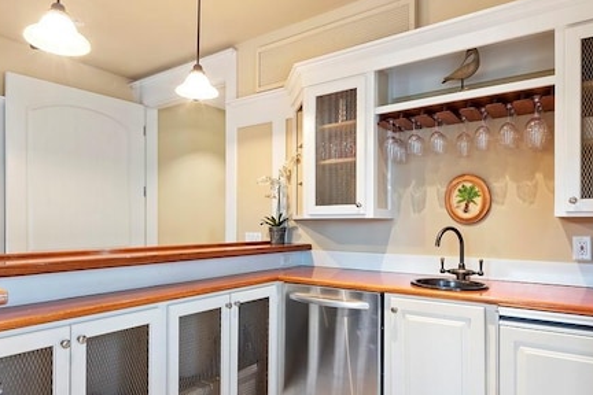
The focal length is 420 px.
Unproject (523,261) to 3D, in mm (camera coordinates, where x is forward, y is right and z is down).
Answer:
(2353, 1239, 350)

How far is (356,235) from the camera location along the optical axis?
2958mm

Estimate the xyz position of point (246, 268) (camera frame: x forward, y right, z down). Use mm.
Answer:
(2639, -319, 447)

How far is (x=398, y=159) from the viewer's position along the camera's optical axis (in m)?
2.64

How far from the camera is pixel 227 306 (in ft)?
6.95

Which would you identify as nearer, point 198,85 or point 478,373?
point 478,373

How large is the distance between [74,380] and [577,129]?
2331 millimetres

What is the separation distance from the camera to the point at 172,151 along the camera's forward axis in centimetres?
445

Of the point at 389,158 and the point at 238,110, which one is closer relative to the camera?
the point at 389,158

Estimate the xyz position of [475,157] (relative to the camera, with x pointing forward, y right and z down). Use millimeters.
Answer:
(2531, 1051, -237)

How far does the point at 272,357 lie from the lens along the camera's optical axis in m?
2.42

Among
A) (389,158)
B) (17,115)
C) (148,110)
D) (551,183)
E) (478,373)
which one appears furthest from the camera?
(148,110)

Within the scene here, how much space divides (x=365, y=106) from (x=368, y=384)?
157 cm

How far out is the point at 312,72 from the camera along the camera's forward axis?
2.77 m

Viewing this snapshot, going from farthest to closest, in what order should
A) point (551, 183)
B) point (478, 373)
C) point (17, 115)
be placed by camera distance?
point (17, 115) > point (551, 183) > point (478, 373)

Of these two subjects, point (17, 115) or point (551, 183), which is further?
point (17, 115)

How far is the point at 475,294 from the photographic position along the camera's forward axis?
197 centimetres

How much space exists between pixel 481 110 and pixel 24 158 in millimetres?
3383

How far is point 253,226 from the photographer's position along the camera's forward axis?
11.4 ft

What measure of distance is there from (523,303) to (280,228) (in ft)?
5.71

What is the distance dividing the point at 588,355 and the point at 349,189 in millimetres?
1433

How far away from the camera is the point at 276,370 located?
8.06ft

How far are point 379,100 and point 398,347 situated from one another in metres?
1.43
